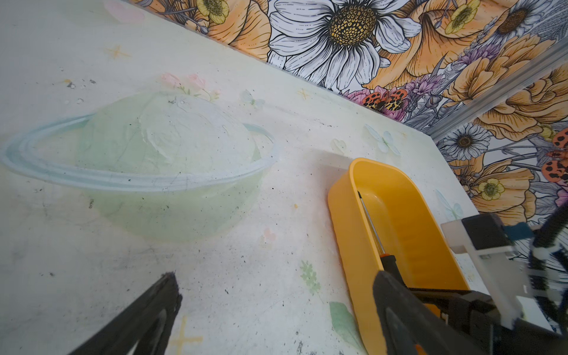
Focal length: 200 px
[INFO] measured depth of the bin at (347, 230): 25.0 cm.
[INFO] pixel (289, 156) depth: 32.2 cm.
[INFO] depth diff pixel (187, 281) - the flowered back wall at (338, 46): -28.2 cm.
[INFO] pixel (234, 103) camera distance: 32.4 cm.
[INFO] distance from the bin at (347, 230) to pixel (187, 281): 18.4 cm.
